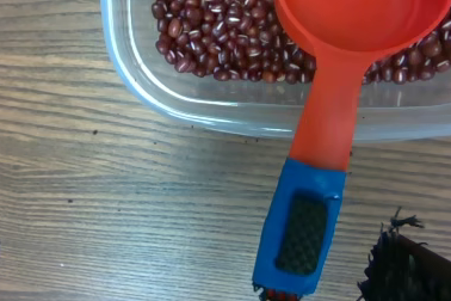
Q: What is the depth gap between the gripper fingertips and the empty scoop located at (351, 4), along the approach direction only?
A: Approximately 87mm.
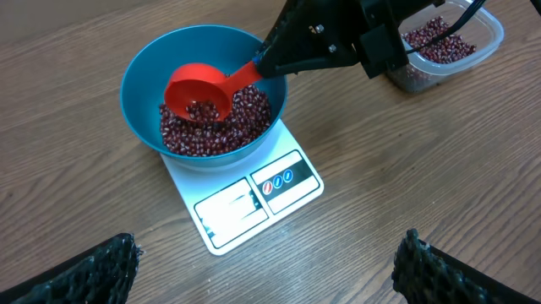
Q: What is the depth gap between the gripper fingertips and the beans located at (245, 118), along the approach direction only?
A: Approximately 229mm.
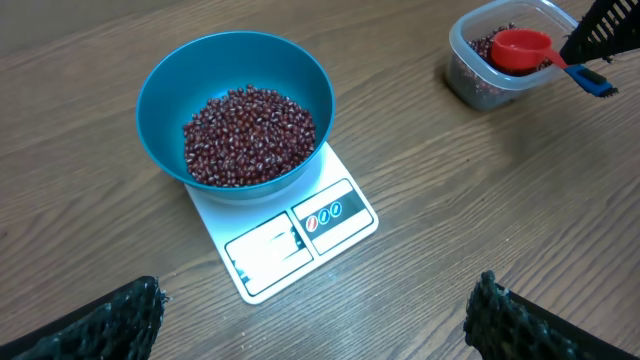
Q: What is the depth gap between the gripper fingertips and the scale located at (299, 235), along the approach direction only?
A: Approximately 190mm.
